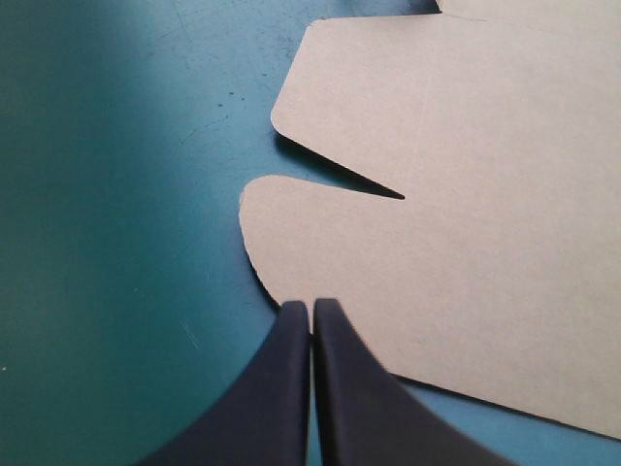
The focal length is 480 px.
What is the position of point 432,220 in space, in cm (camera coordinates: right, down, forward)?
(6.9, 0.6, 26.2)

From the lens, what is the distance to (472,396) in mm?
215

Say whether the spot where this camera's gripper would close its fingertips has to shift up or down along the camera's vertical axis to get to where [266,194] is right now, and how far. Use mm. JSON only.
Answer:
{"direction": "up", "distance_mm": 40}

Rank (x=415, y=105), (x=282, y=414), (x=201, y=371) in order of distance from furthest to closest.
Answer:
(x=415, y=105)
(x=201, y=371)
(x=282, y=414)

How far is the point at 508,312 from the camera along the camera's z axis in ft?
0.773

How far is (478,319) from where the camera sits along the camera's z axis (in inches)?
9.19

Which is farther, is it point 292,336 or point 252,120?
point 252,120

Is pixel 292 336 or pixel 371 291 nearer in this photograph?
pixel 292 336

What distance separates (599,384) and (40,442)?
0.808 ft

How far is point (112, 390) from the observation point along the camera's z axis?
0.713 feet

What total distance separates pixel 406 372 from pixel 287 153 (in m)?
0.138

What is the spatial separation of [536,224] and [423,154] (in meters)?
0.072

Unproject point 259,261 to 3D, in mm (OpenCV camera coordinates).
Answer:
(-25, 27, 250)

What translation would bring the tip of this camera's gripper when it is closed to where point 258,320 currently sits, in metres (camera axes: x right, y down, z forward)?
(-0.025, 0.023, 0.113)

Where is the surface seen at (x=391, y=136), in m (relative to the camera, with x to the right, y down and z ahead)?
(0.052, -0.045, 0.294)

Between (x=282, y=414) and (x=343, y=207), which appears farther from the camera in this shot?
(x=343, y=207)

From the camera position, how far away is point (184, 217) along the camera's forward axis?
0.262m

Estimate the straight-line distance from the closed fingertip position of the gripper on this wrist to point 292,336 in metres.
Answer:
0.025

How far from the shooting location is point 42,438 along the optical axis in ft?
0.681

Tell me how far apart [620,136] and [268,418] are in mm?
304

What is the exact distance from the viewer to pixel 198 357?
225 millimetres

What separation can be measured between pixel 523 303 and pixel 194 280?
16.4cm

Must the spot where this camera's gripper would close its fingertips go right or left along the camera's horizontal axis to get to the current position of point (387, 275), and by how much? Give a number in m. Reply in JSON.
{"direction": "right", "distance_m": 0.040}

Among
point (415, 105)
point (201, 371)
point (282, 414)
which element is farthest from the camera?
point (415, 105)

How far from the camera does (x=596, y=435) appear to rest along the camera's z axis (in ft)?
0.684

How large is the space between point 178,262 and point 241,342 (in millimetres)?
54

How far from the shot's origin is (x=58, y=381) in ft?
0.721
